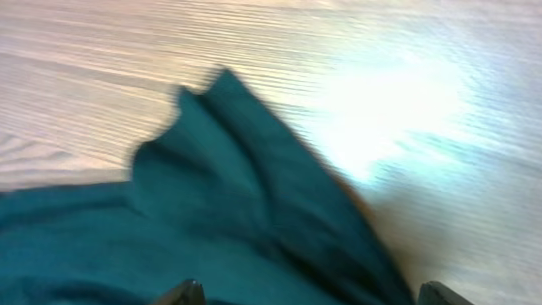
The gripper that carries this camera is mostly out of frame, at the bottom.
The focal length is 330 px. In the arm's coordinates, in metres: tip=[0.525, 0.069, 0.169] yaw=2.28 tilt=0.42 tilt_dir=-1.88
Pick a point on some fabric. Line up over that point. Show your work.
Fabric: pixel (229, 215)
Where the gripper would land: (361, 206)
Offset right in the image ≈ -0.120 m
Offset up in the image ≈ -0.013 m
Image right, in the arm's axes = (cos(yaw), sin(yaw)) = (cos(2.28), sin(2.28)) = (-0.651, 0.759)
Image up, in the arm's axes = (-sin(yaw), cos(yaw)) = (-0.759, -0.651)
Move = offset right · image right + offset up · image up = -0.120 · (-0.651, 0.759) + (-0.013) · (-0.759, -0.651) = (0.088, -0.083) m
Goal = tip + move = (0.525, 0.069) + (0.088, -0.083) = (0.613, -0.014) m
Distance to move = √(0.088² + (-0.083)²) = 0.121 m
Lined up to begin with (within 0.02 m)? 0.121 ≥ 0.02, so no
